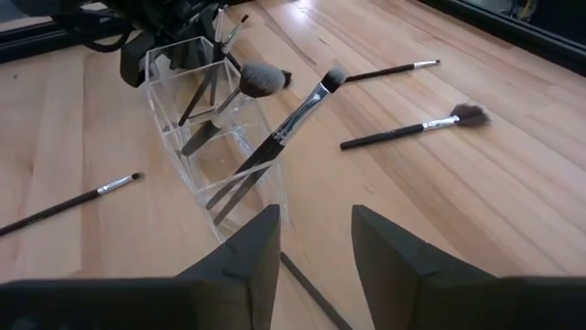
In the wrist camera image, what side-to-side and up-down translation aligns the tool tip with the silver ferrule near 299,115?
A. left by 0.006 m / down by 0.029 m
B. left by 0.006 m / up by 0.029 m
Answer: B. left by 0.006 m / up by 0.029 m
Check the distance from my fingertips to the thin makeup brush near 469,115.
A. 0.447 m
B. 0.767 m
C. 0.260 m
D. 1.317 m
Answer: C. 0.260 m
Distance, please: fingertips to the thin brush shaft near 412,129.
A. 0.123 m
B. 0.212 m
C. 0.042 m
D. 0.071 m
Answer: B. 0.212 m
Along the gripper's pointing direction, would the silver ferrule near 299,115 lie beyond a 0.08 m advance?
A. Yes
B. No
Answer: B. No
